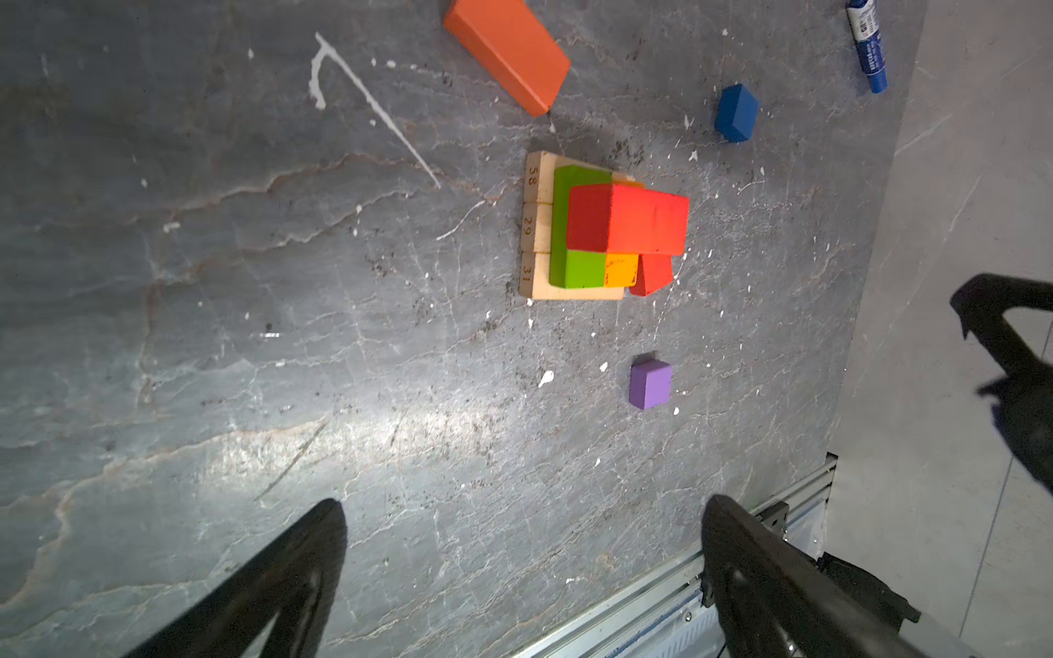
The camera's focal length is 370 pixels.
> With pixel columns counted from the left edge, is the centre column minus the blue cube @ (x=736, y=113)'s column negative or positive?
Negative
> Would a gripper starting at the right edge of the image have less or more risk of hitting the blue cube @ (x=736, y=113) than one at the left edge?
More
